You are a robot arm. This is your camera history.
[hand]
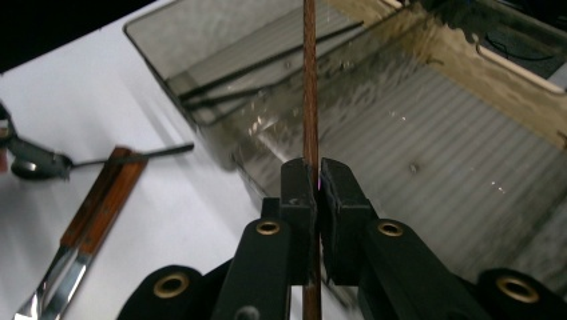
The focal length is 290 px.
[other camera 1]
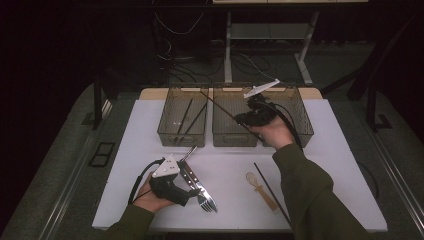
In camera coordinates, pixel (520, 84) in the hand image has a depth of 10.4 inches.
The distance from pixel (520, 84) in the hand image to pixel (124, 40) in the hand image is 17.5 inches.
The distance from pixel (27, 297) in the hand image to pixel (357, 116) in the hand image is 12.6 inches.
